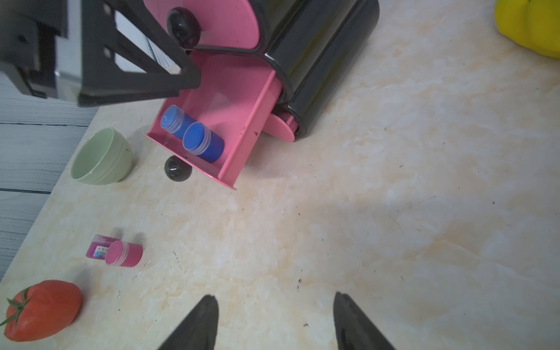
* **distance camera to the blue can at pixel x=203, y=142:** 208mm
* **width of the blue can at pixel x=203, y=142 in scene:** 30mm
